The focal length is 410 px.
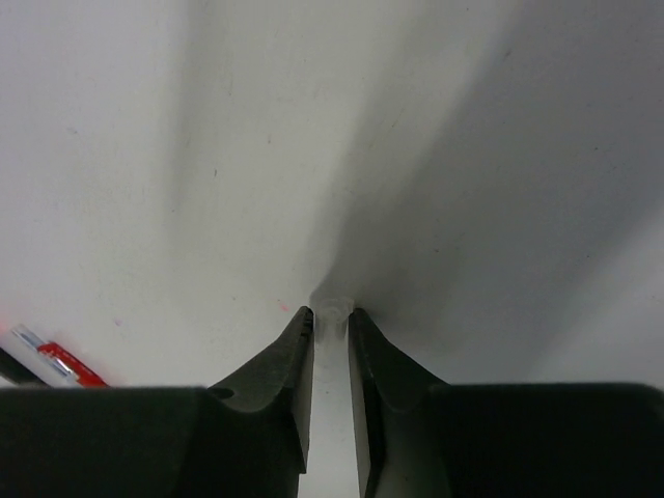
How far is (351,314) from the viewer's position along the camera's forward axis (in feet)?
0.444

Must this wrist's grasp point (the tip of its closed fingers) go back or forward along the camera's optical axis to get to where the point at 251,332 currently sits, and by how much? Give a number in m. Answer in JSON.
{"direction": "forward", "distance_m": 0.039}

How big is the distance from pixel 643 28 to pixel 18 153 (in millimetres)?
214

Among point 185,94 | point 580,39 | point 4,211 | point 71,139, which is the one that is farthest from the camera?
point 4,211

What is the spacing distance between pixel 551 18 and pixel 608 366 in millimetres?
99

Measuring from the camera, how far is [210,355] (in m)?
0.219

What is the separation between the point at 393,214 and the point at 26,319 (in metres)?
0.318

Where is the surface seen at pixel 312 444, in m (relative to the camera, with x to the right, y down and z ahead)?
(-0.015, 0.114, 0.240)

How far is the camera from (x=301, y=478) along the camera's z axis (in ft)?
0.282

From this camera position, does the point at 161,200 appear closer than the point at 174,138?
No

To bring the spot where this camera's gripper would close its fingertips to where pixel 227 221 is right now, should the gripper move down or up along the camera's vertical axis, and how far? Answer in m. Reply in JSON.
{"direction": "up", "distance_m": 0.034}

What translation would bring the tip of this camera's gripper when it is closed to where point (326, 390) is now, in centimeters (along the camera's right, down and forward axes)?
(-0.3, 4.3, 4.6)

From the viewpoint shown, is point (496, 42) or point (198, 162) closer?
point (496, 42)

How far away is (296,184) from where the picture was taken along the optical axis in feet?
0.405

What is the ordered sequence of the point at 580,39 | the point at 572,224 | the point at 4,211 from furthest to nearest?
the point at 4,211 > the point at 572,224 > the point at 580,39

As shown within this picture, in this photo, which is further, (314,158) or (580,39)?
(314,158)

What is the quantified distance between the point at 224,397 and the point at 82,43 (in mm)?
118

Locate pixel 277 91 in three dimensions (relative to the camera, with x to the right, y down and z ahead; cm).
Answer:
(-1.6, -4.2, 10.7)

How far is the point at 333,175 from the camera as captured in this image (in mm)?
117

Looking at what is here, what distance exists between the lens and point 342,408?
0.198m

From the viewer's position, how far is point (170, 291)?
0.193 metres

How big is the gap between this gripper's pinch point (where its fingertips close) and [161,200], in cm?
7.7

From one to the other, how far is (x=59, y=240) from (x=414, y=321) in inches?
7.18

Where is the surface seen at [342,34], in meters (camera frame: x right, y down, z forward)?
(0.001, -0.049, 0.092)

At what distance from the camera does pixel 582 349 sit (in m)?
0.120

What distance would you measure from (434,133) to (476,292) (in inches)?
2.00

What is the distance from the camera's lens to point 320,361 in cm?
18.0
